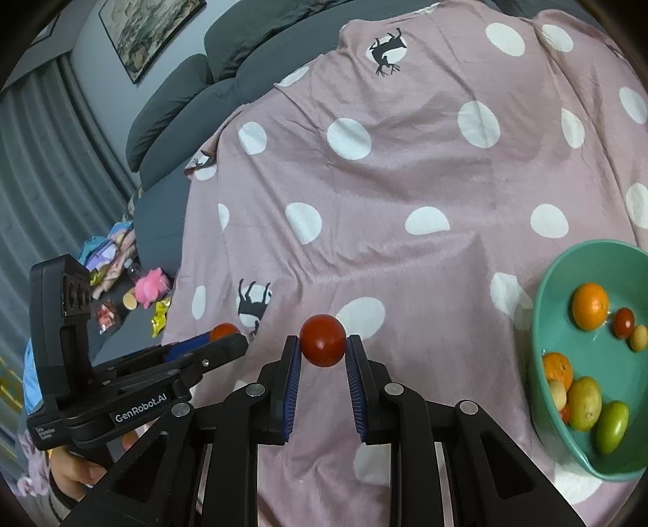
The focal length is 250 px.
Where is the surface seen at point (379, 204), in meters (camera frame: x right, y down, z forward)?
(0.089, -0.115, 0.375)

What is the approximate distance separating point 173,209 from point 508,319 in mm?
766

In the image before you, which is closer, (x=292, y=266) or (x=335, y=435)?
(x=335, y=435)

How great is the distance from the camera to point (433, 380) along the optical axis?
0.657 feet

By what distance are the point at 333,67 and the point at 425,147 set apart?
0.201m

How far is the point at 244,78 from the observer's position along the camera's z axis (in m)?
0.475

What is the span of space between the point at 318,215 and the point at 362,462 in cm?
34.0

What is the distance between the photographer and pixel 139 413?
82mm

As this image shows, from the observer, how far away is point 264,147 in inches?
15.59

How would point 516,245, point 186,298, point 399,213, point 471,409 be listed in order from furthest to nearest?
point 186,298
point 399,213
point 516,245
point 471,409

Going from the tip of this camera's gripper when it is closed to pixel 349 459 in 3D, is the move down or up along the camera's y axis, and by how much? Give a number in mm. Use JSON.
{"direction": "down", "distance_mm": 103}

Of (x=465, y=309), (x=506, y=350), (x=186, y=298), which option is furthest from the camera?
(x=186, y=298)

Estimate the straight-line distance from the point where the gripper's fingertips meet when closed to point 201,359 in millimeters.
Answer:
82

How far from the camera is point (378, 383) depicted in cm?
8.5

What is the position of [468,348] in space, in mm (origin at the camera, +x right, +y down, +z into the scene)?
(138, 67, 201)

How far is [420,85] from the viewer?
0.836 ft

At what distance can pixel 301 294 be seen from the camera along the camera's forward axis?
1.238 ft

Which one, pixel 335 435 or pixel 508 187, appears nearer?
pixel 335 435

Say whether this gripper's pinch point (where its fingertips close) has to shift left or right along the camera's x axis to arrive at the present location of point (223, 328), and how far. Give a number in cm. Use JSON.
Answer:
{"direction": "left", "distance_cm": 7.9}

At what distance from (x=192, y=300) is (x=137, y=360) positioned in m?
0.366

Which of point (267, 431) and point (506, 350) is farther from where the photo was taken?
point (506, 350)

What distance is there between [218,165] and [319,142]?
23.2 cm

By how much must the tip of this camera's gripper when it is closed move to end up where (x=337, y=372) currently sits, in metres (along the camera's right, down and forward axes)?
(0.015, 0.068, 0.131)

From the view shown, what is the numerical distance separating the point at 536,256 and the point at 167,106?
105.9 cm

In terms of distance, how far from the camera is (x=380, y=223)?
365mm

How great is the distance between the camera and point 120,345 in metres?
0.595

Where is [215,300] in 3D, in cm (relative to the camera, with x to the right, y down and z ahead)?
(-19.6, 4.2, 42.6)
